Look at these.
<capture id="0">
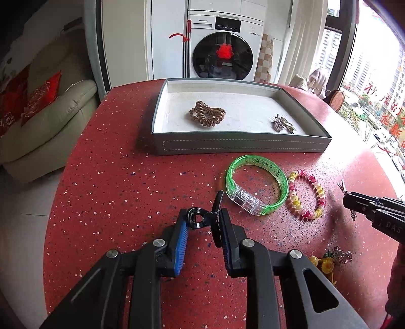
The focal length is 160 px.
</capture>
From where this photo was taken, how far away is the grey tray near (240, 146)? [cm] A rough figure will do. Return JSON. {"estimate_cm": 20}
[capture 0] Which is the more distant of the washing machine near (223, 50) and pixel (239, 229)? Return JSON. {"estimate": "washing machine near (223, 50)"}
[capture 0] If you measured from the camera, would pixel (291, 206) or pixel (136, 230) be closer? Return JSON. {"estimate": "pixel (136, 230)"}
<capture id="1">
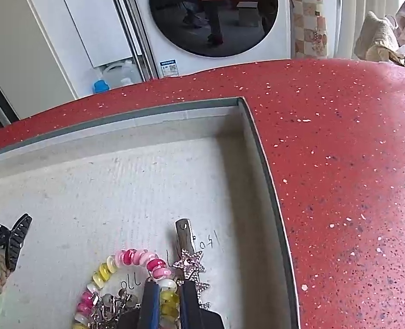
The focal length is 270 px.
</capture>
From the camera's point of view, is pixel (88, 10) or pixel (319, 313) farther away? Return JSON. {"estimate": "pixel (88, 10)"}
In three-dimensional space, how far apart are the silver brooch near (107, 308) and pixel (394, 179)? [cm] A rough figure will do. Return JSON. {"estimate_cm": 22}
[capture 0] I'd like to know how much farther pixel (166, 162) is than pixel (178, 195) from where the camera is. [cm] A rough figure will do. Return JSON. {"estimate_cm": 3}
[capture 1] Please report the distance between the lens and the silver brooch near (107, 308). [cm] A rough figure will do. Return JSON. {"estimate_cm": 12}
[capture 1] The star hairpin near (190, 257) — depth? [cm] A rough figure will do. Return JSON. {"estimate_cm": 14}
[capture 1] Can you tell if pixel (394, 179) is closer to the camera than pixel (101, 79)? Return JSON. {"estimate": true}
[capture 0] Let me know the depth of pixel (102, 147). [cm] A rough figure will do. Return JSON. {"estimate_cm": 20}
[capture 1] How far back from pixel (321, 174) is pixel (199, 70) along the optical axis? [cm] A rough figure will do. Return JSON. {"estimate_cm": 95}
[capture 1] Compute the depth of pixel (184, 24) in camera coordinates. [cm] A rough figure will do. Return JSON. {"estimate_cm": 98}
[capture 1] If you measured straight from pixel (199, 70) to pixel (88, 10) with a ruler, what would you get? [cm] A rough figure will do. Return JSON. {"estimate_cm": 53}
